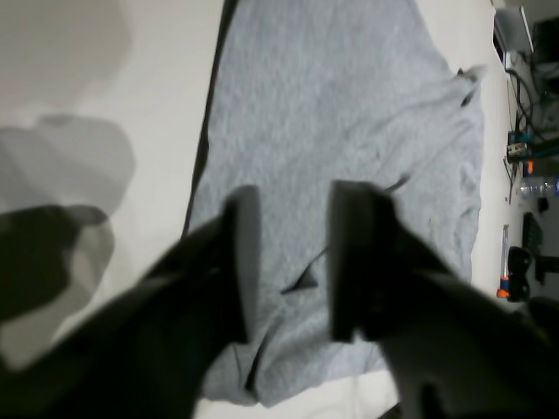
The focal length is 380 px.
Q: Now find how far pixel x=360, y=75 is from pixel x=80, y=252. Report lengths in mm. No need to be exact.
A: I'd say 272 mm.
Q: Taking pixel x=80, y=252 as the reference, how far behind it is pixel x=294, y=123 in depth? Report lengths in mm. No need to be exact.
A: That's about 106 mm.
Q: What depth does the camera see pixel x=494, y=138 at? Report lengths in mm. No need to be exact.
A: I'd say 844 mm.
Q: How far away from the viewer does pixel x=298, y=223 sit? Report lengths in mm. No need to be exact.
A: Its depth is about 282 mm.
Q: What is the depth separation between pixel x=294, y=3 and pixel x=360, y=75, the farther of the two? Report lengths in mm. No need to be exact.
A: It's 76 mm farther away.
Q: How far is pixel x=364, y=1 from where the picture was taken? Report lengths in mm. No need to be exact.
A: 342 mm.
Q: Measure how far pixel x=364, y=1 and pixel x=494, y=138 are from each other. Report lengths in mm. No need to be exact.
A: Just about 653 mm.
